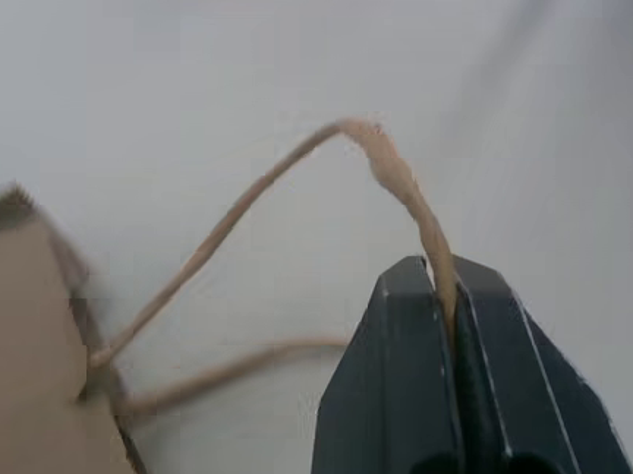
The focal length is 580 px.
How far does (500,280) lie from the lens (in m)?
0.075

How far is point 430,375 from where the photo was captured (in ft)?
0.203

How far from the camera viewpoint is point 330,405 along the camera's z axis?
6.8cm

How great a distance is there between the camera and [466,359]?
6.7 centimetres

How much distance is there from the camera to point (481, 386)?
0.063 m

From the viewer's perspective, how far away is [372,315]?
0.239ft

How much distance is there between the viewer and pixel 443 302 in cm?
7.4

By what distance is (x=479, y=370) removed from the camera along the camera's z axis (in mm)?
64

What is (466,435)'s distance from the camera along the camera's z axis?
0.063 m
